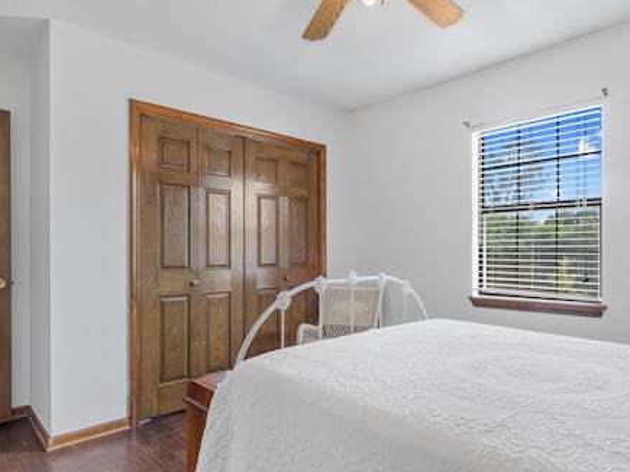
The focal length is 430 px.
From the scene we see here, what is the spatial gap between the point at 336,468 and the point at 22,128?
10.7 ft

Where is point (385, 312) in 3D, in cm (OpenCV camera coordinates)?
(65, 69, 381)

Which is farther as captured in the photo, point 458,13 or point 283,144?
point 283,144

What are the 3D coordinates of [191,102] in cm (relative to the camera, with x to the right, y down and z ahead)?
(-87, -97, 330)

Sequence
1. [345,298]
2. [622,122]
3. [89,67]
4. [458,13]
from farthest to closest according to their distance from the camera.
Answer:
[345,298] → [89,67] → [622,122] → [458,13]

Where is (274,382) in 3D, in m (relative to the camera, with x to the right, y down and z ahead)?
(-0.13, 0.49, 1.44)

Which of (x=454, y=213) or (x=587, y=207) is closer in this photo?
(x=587, y=207)

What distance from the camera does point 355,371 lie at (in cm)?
146

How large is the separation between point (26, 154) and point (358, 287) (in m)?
2.59

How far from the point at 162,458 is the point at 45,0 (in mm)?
2558

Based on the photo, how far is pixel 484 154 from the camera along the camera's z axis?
3.15 metres

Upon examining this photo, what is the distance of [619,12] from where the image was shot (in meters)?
2.27

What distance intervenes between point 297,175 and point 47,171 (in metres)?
1.85

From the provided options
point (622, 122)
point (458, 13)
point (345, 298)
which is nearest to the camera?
point (458, 13)

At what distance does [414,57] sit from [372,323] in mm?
2049

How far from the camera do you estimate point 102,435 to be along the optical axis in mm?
2812

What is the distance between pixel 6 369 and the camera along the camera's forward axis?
3.10 metres

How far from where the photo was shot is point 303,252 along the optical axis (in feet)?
13.0

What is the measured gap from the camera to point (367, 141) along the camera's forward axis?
4038mm

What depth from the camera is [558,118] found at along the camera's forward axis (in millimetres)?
2721

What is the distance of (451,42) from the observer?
2.73m

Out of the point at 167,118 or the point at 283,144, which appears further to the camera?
the point at 283,144

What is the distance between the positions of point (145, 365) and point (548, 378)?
2597 mm
